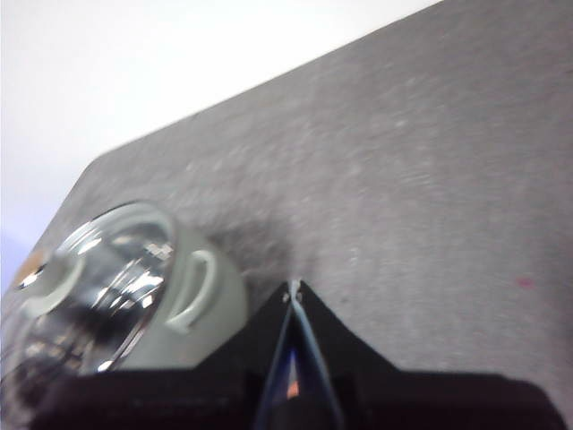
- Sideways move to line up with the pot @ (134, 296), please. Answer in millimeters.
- left 191 mm
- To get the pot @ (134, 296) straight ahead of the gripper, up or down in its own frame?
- down
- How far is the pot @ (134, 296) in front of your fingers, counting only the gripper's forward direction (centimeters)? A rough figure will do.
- 31 cm
